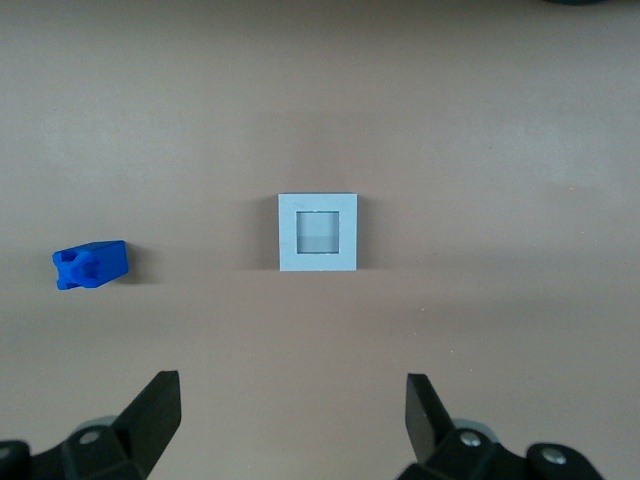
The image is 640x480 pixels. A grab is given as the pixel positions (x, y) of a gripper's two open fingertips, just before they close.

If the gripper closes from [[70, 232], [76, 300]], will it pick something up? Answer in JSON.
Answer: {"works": true}

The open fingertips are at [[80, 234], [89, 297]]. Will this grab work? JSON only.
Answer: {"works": true}

